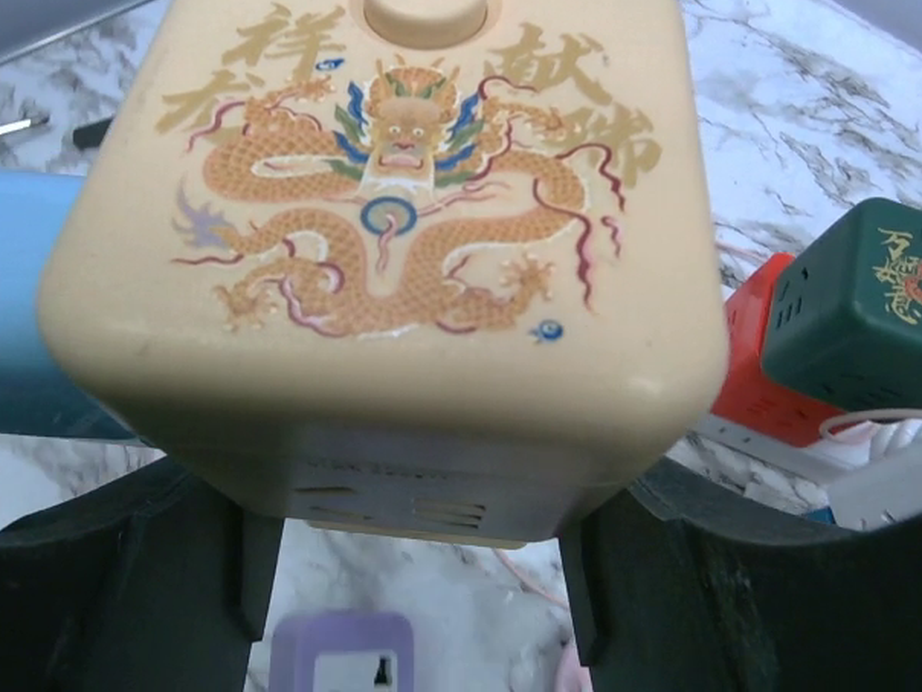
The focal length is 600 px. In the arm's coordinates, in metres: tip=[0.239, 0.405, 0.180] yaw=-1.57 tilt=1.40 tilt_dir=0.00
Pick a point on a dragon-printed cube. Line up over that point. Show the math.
Dragon-printed cube: at (397, 219)
Spot straight below the gripper: (420, 407)
Gap right in the picture ≈ -0.002 m
Gap up in the picture ≈ -0.027 m, after correcting for the viewing angle (in raw pixels, the point is above the landing spot)
Picture right, in the arm's axes = (cos(yaw), sin(yaw)) = (cos(-1.57), sin(-1.57)) = (0.001, -1.000)
Picture up, in the arm's axes = (-sin(yaw), cos(yaw)) = (1.000, 0.001)
Move = gap right × picture right + gap up × picture up = -0.002 × (0.001, -1.000) + (-0.027) × (1.000, 0.001) = (-0.027, 0.002) m
Target = tip + move = (0.239, 0.405) + (-0.027, 0.002) = (0.212, 0.407) m
Distance to move = √((-0.027)² + 0.002²) = 0.027 m
Lined up to begin with (within 0.02 m)? 0.027 ≥ 0.02, so no
